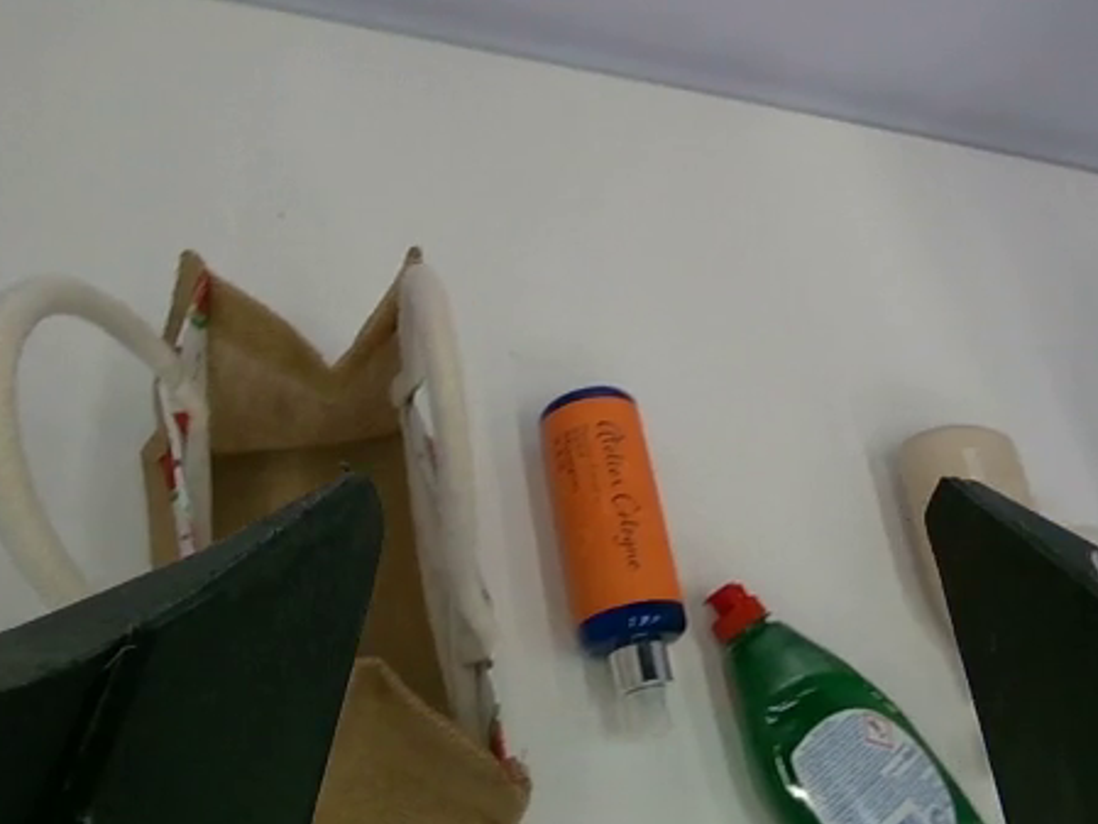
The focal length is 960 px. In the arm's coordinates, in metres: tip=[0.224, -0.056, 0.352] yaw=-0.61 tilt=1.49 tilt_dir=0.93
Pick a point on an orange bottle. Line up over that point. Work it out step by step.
Orange bottle: pixel (610, 519)
Spot straight below the gripper: (398, 818)
Gap right in the image: about 0.083 m
Gap up in the image: about 0.147 m
Image right, in the arm's axes = (cos(yaw), sin(yaw)) = (cos(-0.61), sin(-0.61)) = (0.820, -0.573)
Image up, in the arm's axes = (-sin(yaw), cos(yaw)) = (0.573, 0.820)
Move = gap right * image right + gap up * image up = 0.083 * (0.820, -0.573) + 0.147 * (0.573, 0.820) = (0.152, 0.073) m
Target = tip + move = (0.224, -0.056) + (0.152, 0.073) = (0.376, 0.017) m
Distance to move = sqrt(0.152^2 + 0.073^2) = 0.169 m
Lined up to begin with (within 0.02 m)? 0.169 >= 0.02, so no
